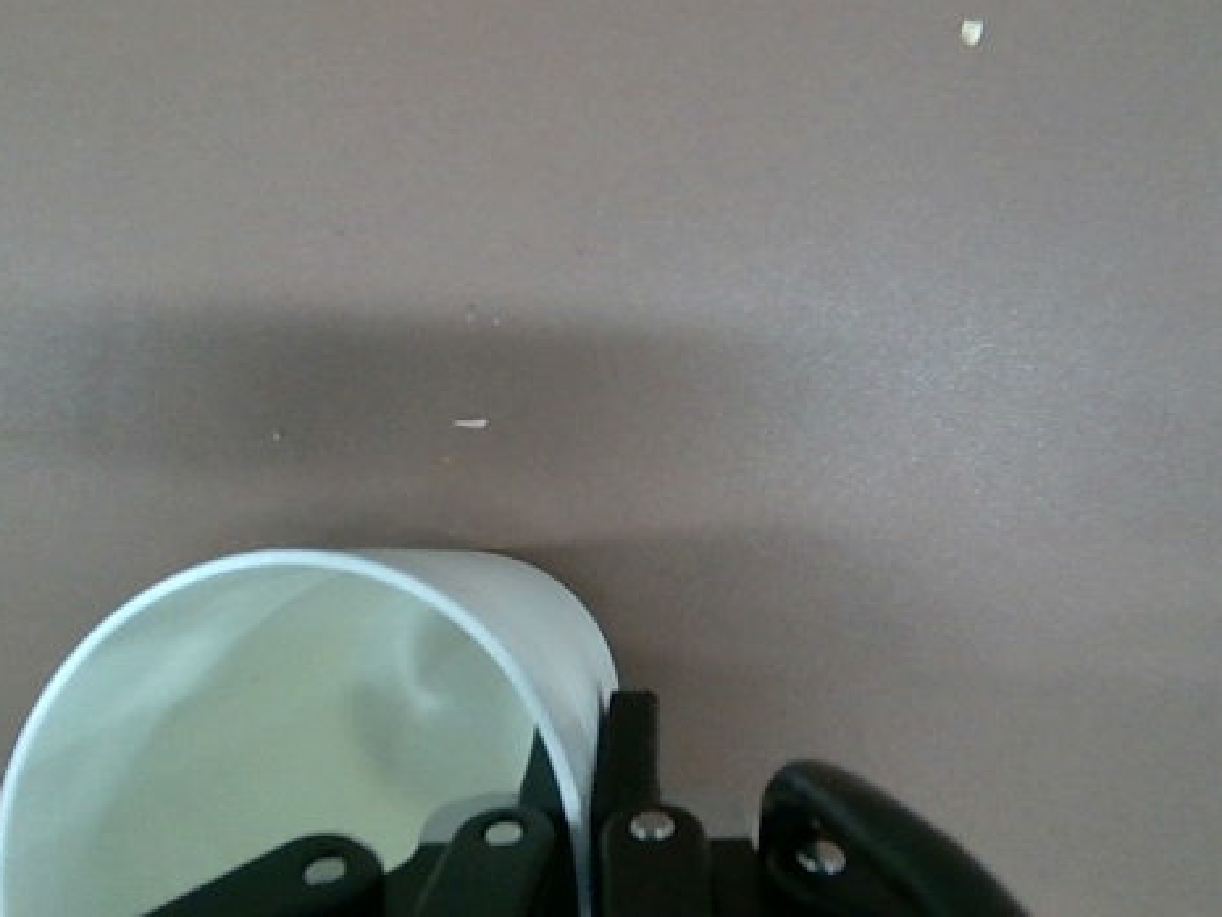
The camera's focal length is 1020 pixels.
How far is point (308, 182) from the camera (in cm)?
20.1
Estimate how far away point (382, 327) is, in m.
0.200
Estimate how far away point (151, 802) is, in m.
0.151
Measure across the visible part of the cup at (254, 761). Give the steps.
Real span ≈ 7.7 cm
Endpoints: (8, 767), (591, 754)
Span in the image = √((591 - 8)² + (767 - 754)²) = 583 px
